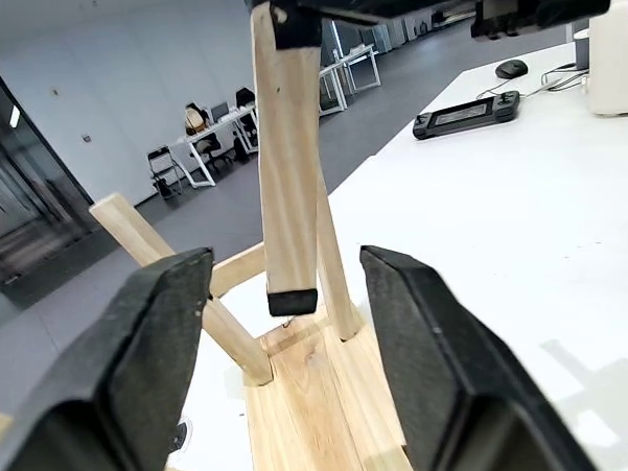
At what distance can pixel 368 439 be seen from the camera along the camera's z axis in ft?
0.751

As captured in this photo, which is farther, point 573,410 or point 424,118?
point 424,118

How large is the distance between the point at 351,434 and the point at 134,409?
0.734 ft

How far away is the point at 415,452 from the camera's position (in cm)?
6.8

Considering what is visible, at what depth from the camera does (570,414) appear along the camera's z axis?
21.7 cm

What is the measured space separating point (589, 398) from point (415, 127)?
0.719 m

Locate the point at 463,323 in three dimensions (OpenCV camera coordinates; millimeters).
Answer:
(28, 17, 60)

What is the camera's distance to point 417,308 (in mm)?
64

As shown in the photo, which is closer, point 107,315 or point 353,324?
point 107,315

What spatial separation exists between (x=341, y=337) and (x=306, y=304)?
0.572 feet

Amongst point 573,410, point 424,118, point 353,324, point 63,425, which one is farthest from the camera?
point 424,118

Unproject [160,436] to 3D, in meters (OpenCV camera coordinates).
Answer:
(-0.033, 0.043, 0.065)

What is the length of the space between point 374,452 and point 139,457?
209mm

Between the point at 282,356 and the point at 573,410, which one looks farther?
the point at 282,356

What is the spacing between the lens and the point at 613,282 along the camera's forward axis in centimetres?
28.8

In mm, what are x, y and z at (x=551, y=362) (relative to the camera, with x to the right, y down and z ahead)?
(187, 100, 251)

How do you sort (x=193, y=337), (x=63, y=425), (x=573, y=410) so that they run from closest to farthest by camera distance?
(x=63, y=425) < (x=193, y=337) < (x=573, y=410)

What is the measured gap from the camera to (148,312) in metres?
0.062

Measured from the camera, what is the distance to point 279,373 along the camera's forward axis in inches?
12.56

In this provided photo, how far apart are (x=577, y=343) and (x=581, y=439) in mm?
79

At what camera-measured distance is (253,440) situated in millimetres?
271

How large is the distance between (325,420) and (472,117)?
0.700 m

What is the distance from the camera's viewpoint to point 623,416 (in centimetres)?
20.4
